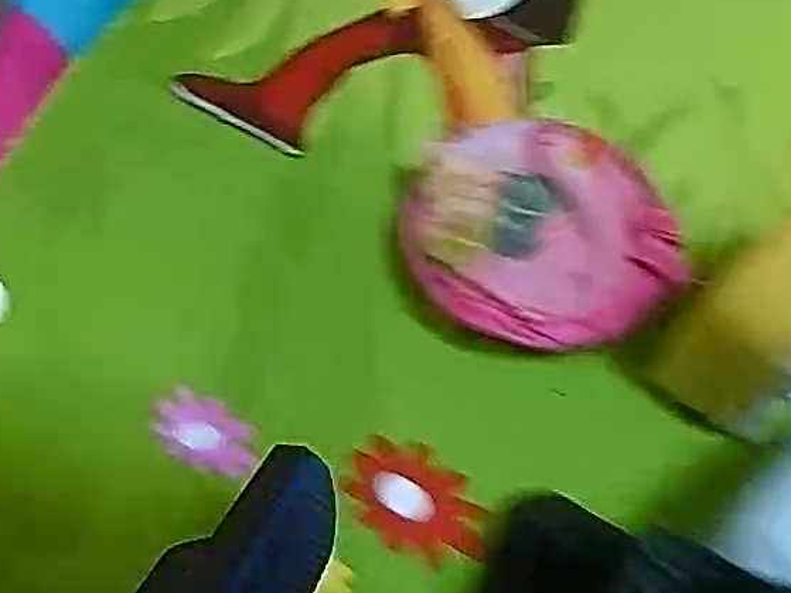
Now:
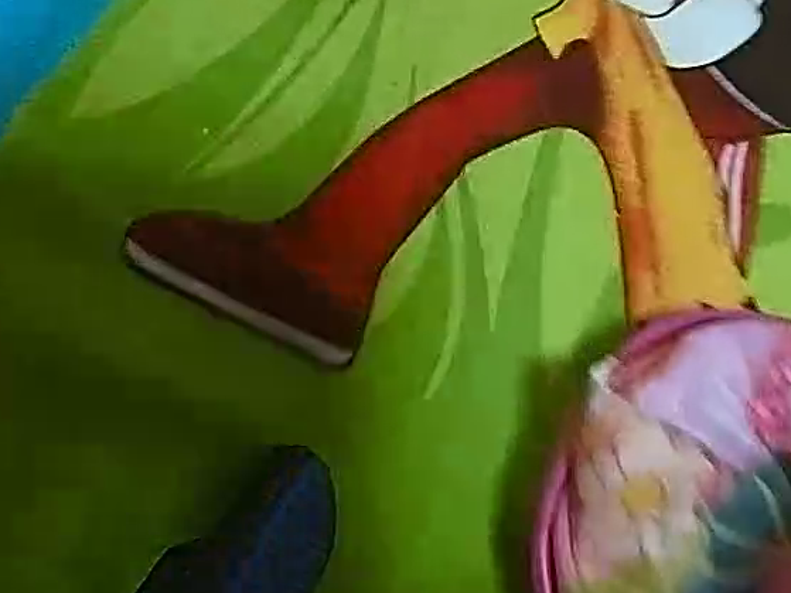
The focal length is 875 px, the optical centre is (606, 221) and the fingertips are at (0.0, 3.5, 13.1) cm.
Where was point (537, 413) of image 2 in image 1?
[407, 186]
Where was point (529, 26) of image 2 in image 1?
[379, 1]
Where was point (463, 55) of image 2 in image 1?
[345, 11]
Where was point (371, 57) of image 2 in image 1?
[294, 6]
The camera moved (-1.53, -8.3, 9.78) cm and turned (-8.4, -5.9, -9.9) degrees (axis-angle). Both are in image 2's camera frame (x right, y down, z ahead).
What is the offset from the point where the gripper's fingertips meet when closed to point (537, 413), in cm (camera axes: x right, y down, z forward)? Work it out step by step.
Match in image 1: (407, 186)
Lens distortion: small
Without the rotation = (407, 186) rotated by (8.4, 5.9, 9.9) degrees = (517, 32)
Shift in y = 32 - 413 = -381 px
Pixels from centre = 32 - 221 = -189 px
Depth = (focal length * move down - pixels from centre * move ahead) / shift = (875 * (-8.3) - (-189) * 9.78) / (-381) = (-7262.5 - (-1848.42)) / (-381) = -5414.08 / (-381) = 14.2 cm
Right of the camera = (x - centre x) * depth / focal length = (537 - 606) * 14.2 / 875 = -1.1 cm
Down from the camera = (y - centre y) * depth / focal length = (413 - 221) * 14.2 / 875 = 3.1 cm
Offset = (right, down, depth) - fingertips = (-1.1, 3.1, 14.2) - (0.0, 3.5, 13.1) = (-1.1, -0.4, 1.1) cm
If I closed now, would that point be between the fingertips? maybe
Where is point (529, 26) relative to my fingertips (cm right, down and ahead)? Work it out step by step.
Match in image 1: (379, 1)
Lens distortion: too large to triangulate
Depth by eye: about 16.6 cm
Right of the camera = (x - centre x) * depth / focal length = (529 - 606) * 16.6 / 875 = -1.5 cm
Down from the camera = (y - centre y) * depth / focal length = (26 - 221) * 16.6 / 875 = -3.7 cm
Offset = (right, down, depth) - fingertips = (-1.5, -3.7, 16.6) - (0.0, 3.5, 13.1) = (-1.5, -7.2, 3.5) cm
If I closed now, would that point be between the fingertips? no
